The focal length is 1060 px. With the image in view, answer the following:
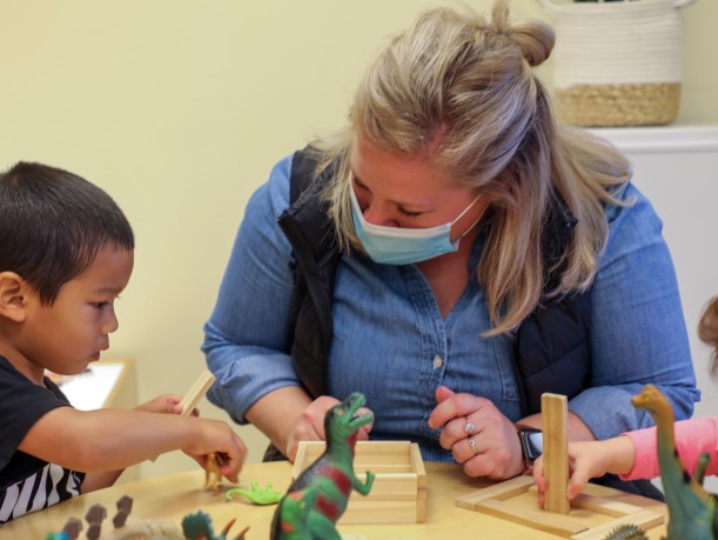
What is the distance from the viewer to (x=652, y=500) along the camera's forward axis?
121 cm

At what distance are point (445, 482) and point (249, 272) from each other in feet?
1.48

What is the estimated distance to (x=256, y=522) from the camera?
112cm

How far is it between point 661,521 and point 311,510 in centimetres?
46

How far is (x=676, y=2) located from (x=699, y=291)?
2.03 feet

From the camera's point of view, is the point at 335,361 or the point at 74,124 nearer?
the point at 335,361

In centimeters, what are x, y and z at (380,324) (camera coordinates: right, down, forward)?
(3, 7, 143)

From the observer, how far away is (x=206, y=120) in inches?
95.5

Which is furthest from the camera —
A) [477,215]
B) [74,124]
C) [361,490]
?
[74,124]

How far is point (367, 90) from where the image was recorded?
1.29 m

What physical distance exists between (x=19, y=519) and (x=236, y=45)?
1496 mm

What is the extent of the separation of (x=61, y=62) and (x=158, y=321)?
2.04ft

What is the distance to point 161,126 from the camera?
2411 mm

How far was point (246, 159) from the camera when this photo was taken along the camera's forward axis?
245 centimetres

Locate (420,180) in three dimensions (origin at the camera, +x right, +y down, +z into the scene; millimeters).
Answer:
(73, -107, 1274)

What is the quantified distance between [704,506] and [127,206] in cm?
182

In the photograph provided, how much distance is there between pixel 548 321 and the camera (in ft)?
4.52

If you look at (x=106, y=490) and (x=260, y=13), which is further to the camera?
(x=260, y=13)

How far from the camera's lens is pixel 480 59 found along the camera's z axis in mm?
1291

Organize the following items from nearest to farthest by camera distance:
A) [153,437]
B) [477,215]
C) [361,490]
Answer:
1. [361,490]
2. [153,437]
3. [477,215]

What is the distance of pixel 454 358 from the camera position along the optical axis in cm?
140

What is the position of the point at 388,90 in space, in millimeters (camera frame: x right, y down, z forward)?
(35, -213, 1265)

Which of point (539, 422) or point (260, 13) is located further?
point (260, 13)
